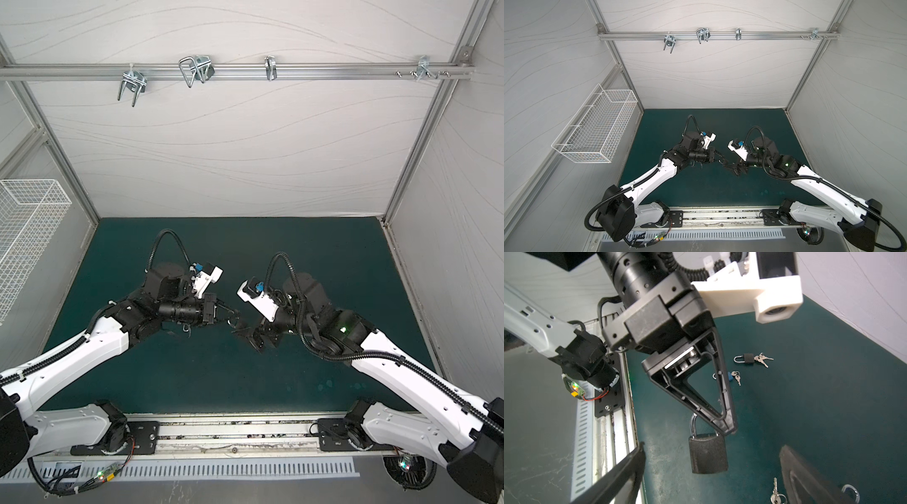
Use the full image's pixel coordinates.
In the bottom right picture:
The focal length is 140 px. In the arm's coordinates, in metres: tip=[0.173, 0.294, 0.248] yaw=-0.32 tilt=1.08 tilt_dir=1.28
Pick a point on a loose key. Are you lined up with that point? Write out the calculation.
Loose key: at (775, 489)
Where the gripper would land, going straight down: (712, 459)
Gap right in the picture ≈ 0.108 m
Gap up in the picture ≈ -0.027 m
Picture right, in the arm's axes = (cos(yaw), sin(yaw)) = (cos(-0.32), sin(-0.32)) = (0.949, -0.315)
Picture up, in the arm's axes = (-sin(yaw), cos(yaw)) = (0.315, 0.949)
Move = gap right × picture right + gap up × picture up = 0.108 × (0.949, -0.315) + (-0.027) × (0.315, 0.949) = (0.094, -0.060) m
Target = tip + move = (0.173, 0.294) + (0.094, -0.060) = (0.267, 0.234) m
Length of the move = √(0.094² + (-0.060)²) = 0.112 m
Lined up (within 0.02 m)? 0.112 ≥ 0.02, so no
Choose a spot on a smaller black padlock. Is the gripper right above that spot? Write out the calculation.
Smaller black padlock: at (748, 358)
Where the gripper would land, going straight down: (712, 459)
Gap right in the picture ≈ 0.098 m
Gap up in the picture ≈ 0.261 m
Picture right, in the arm's axes = (cos(yaw), sin(yaw)) = (cos(-0.32), sin(-0.32)) = (0.949, -0.315)
Picture up, in the arm's axes = (-sin(yaw), cos(yaw)) = (0.315, 0.949)
Move = gap right × picture right + gap up × picture up = 0.098 × (0.949, -0.315) + 0.261 × (0.315, 0.949) = (0.175, 0.217) m
Target = tip + move = (0.173, 0.294) + (0.175, 0.217) = (0.348, 0.511) m
Length of the move = √(0.175² + 0.217²) = 0.279 m
Lined up (within 0.02 m)? 0.279 ≥ 0.02, so no
